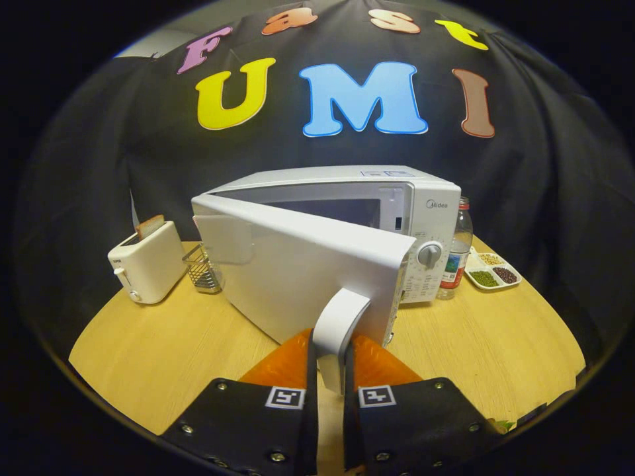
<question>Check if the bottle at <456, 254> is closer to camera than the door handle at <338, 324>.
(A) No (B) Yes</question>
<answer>(A) No</answer>
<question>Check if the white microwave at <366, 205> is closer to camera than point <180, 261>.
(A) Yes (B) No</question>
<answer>(A) Yes</answer>
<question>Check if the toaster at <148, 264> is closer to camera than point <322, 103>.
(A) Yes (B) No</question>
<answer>(A) Yes</answer>
